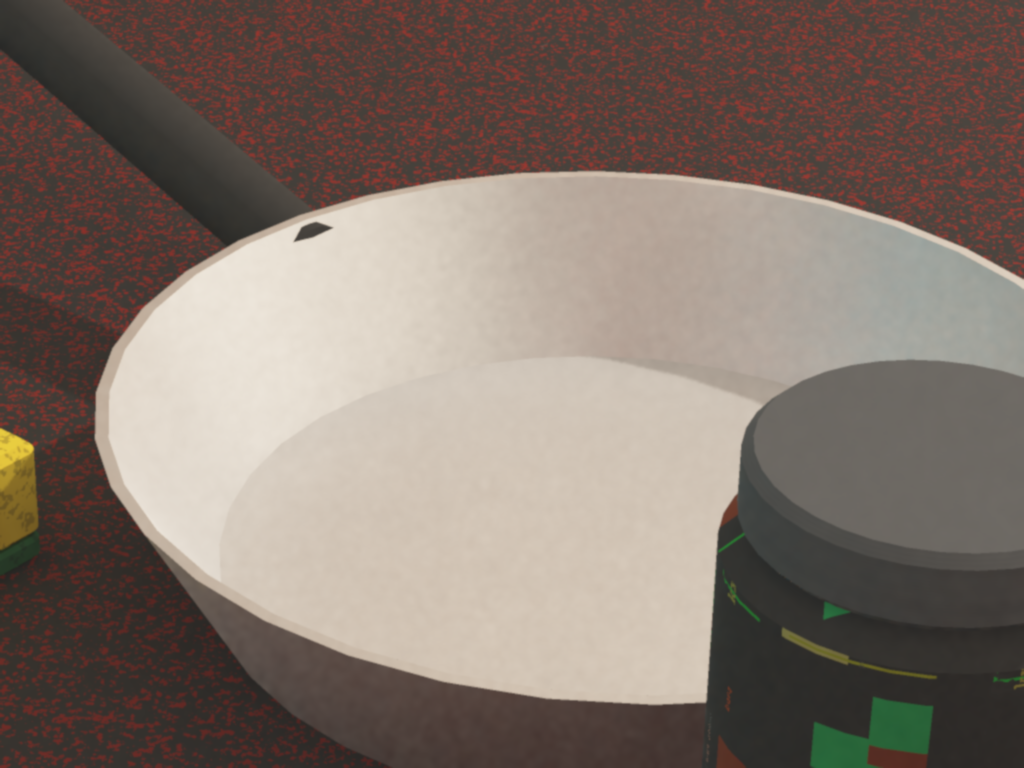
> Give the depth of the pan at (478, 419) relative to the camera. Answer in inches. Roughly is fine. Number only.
30
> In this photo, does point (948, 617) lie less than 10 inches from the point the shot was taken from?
nope
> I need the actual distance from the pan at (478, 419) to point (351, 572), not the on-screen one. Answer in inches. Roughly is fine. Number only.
3
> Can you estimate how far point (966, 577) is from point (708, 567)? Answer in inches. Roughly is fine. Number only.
9
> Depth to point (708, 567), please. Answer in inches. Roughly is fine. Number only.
27
